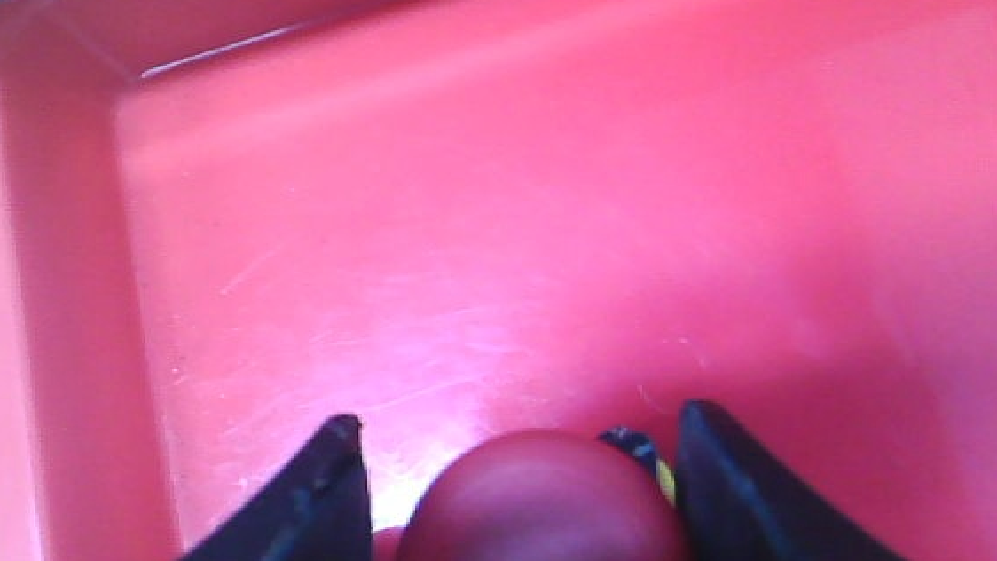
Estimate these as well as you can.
The red plastic tray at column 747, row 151 is positioned to the gripper's right.
Looking down the gripper's axis, the fingertips are behind the red plastic tray by 0.092 metres.
